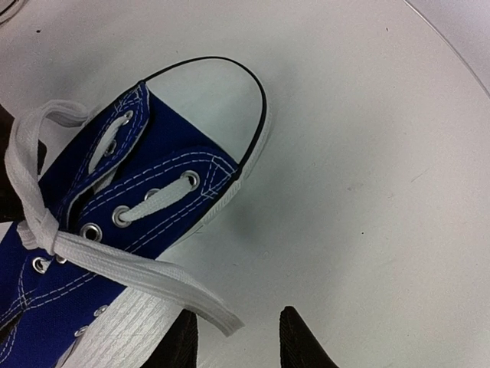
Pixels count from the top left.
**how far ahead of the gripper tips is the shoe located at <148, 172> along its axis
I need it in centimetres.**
3.8 cm.

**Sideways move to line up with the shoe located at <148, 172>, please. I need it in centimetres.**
Left 4.1 cm.

